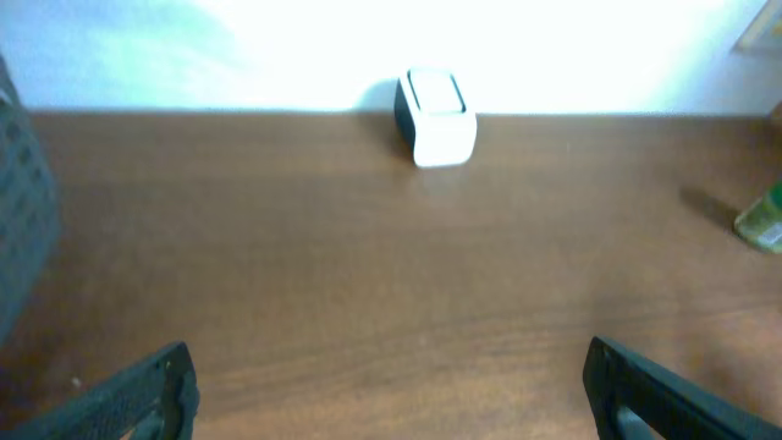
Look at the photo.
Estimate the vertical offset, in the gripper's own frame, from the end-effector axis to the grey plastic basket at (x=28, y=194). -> down: 5.3 centimetres
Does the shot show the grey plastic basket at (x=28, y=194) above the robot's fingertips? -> yes
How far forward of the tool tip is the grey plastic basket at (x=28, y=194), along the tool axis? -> approx. 23.3 centimetres
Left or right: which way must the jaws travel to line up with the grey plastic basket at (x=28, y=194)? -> left
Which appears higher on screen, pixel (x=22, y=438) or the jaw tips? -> the jaw tips
